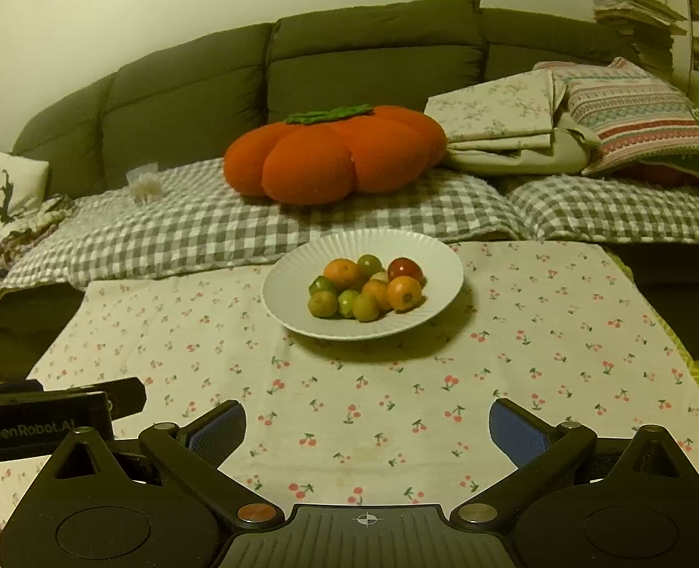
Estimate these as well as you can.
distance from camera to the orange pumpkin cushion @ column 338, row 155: 0.483 meters
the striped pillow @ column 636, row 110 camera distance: 0.495 meters
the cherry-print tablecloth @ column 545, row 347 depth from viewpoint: 0.321 meters
